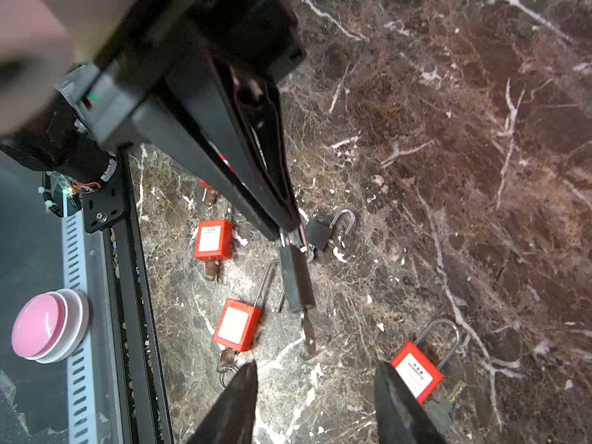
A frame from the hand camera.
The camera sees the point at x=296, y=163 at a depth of 36.6 centimetres.
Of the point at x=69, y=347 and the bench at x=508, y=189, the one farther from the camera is the point at x=69, y=347.
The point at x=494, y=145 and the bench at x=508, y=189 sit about 5.5 centimetres from each other.
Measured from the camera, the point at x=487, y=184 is 28.7 centimetres away.
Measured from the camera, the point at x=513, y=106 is 30.7 centimetres away.
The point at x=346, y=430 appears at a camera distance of 25.0 centimetres.
